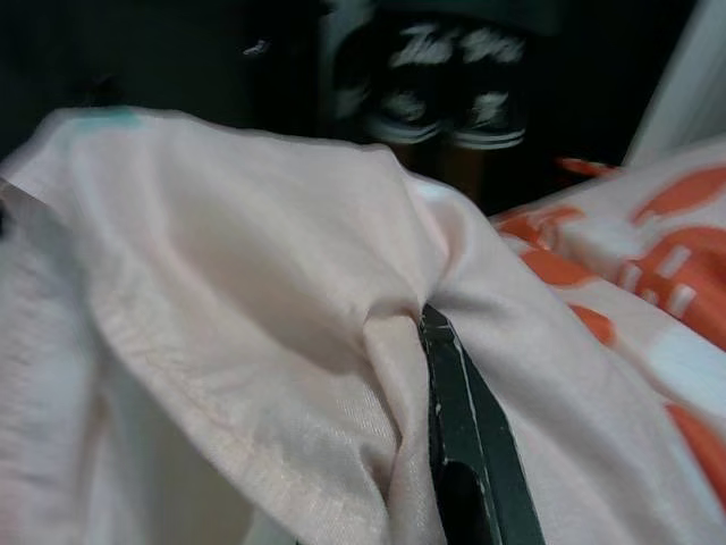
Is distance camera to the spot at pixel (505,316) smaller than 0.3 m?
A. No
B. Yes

B

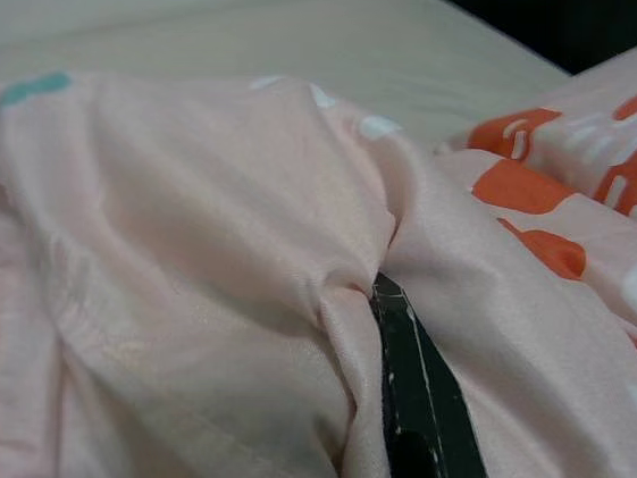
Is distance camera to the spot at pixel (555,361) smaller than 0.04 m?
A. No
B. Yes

A

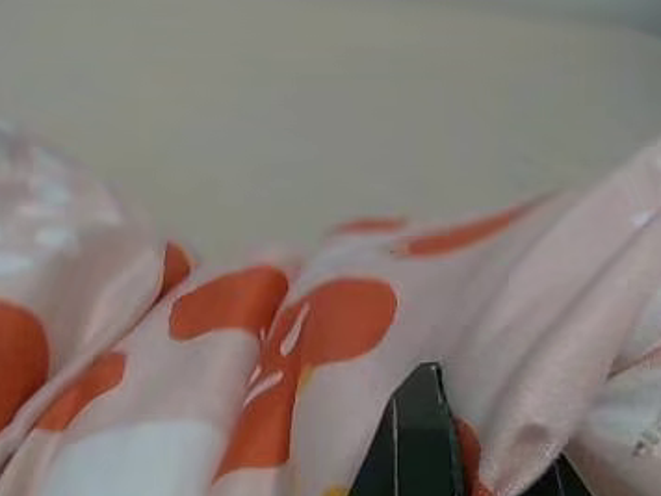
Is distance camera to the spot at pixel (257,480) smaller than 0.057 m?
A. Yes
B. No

B

